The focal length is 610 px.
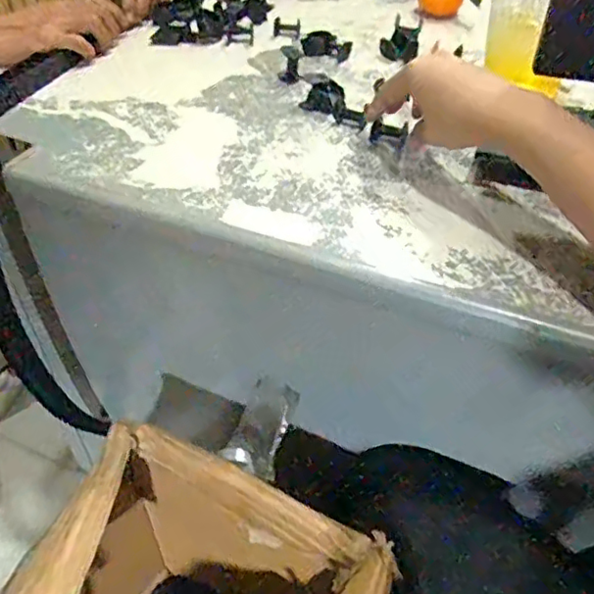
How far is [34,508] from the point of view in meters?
1.177

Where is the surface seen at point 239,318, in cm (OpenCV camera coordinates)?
(-6.4, 2.3, 67.5)

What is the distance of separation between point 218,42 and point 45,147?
10.60 inches

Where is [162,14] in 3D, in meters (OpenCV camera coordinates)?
(-0.162, -0.340, 0.729)

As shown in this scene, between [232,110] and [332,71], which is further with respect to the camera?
[332,71]

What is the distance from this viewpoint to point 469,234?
0.462 m

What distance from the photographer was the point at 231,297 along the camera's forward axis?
669 millimetres

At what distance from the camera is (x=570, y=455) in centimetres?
54.9

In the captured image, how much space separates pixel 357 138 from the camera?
55.6 centimetres

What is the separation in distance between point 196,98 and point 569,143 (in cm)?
37.2

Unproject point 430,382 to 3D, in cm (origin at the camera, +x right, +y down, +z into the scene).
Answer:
(13.6, 8.7, 61.8)

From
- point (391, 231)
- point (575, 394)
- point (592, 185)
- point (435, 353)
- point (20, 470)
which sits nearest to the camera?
point (592, 185)

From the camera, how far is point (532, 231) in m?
0.465

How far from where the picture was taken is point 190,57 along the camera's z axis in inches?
26.89

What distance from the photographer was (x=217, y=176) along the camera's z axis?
51.5cm

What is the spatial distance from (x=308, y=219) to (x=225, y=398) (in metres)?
0.310

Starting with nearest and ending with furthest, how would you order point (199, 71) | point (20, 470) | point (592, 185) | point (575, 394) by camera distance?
point (592, 185) → point (575, 394) → point (199, 71) → point (20, 470)

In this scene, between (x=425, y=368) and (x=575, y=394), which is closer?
(x=575, y=394)

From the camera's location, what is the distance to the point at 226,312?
2.216 feet

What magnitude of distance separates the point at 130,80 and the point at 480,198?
387 millimetres

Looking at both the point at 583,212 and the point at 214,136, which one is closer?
the point at 583,212

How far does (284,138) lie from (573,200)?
0.265 meters

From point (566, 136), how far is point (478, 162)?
0.132 m
